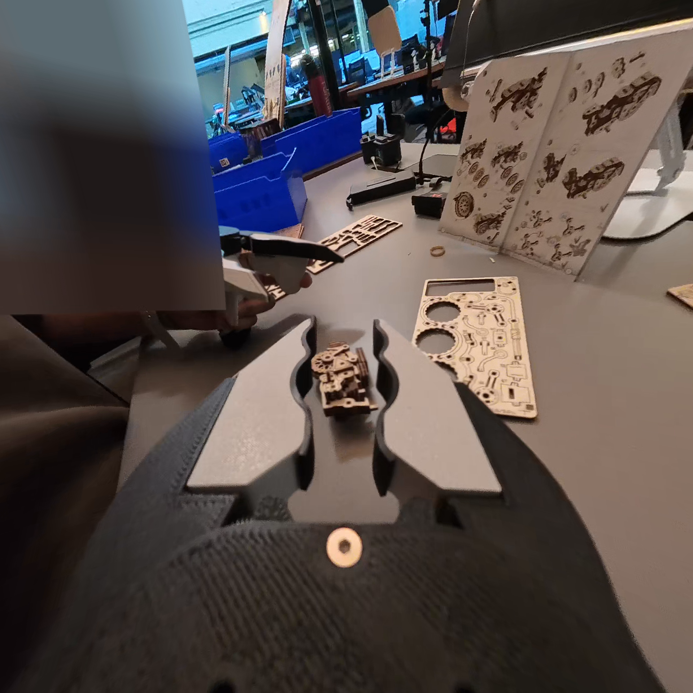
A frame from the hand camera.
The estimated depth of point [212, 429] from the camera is 7.6 cm.
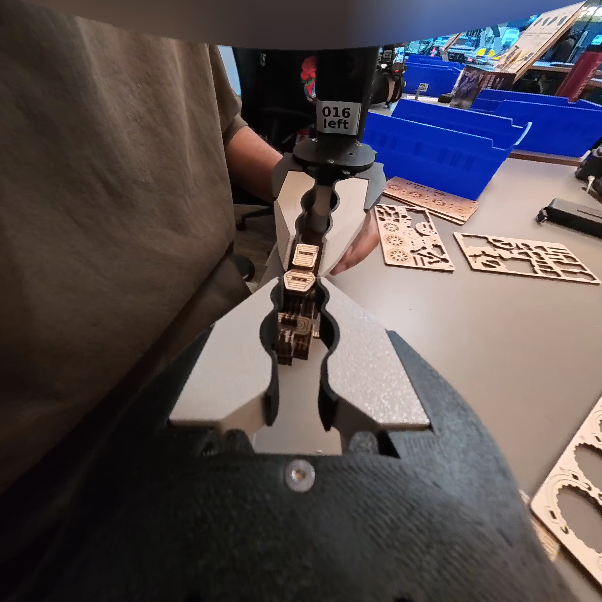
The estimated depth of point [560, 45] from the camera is 322.6 cm.
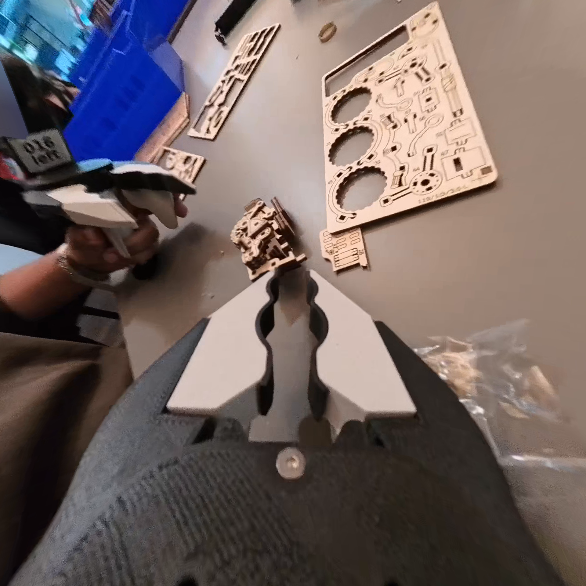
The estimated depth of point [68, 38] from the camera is 387.2 cm.
